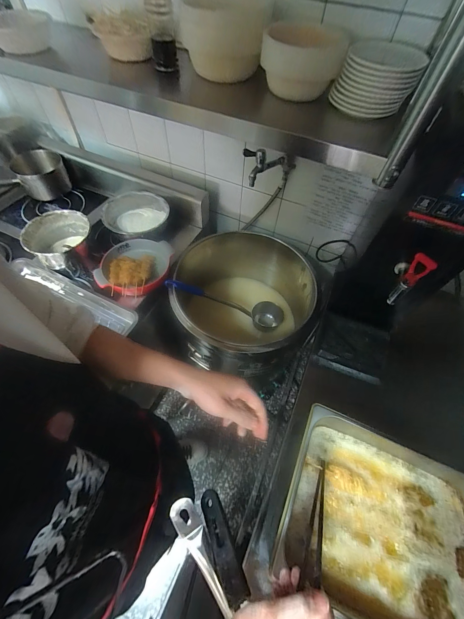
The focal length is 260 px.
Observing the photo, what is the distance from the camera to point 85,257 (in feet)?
2.755

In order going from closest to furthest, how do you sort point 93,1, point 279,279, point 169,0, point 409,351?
point 169,0
point 93,1
point 409,351
point 279,279

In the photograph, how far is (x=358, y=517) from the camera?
1.470ft

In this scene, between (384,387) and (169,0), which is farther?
(384,387)

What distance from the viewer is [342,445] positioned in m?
0.517

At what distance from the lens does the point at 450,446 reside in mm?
744

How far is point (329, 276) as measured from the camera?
3.535ft

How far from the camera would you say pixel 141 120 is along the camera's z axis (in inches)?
35.17

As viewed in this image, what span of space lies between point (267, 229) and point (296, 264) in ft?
0.646

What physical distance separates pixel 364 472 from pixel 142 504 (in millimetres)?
395

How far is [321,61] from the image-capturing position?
0.497 meters

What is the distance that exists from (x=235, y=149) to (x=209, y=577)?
0.972 meters

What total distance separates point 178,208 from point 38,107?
0.725 meters

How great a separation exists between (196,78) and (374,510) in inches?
37.61

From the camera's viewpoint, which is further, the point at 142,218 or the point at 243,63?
the point at 142,218

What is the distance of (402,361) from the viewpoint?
0.909 m

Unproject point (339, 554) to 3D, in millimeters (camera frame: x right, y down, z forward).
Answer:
(174, 398, 427)

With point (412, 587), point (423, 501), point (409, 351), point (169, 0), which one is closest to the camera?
point (412, 587)

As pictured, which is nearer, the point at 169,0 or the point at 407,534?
the point at 407,534

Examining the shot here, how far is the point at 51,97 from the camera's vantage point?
100.2 cm

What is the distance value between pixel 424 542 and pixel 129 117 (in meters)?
1.336

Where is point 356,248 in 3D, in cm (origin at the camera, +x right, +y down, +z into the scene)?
(44.3, -21.7, 93.4)

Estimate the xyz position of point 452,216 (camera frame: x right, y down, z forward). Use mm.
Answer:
(398, -167, 474)
